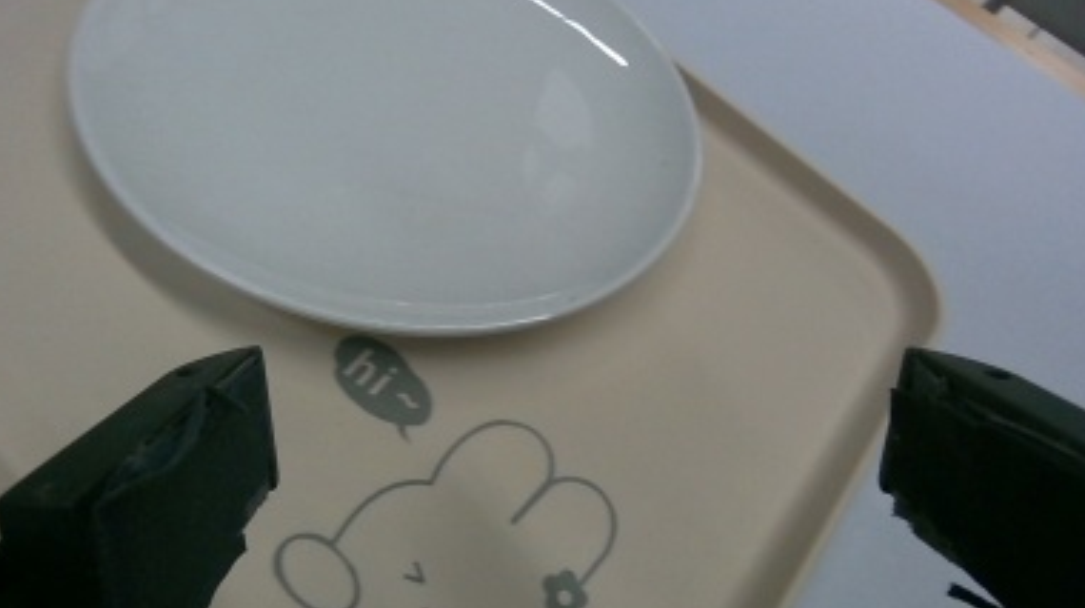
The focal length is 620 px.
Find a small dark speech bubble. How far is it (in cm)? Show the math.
Location: (381, 383)
Edge pixels: (340, 341), (421, 422)
Apparent span = sqrt((421 - 340)^2 + (422 - 341)^2) = 115 px
Actual span: about 3.2 cm
Depth = focal length * actual span / apparent span = 620 * 3.2 / 115 = 17.3 cm
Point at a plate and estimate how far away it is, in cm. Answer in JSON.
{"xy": [406, 152], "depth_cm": 21.4}
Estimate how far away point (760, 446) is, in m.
0.188
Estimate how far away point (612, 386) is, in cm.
18.7
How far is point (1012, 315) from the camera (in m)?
0.253
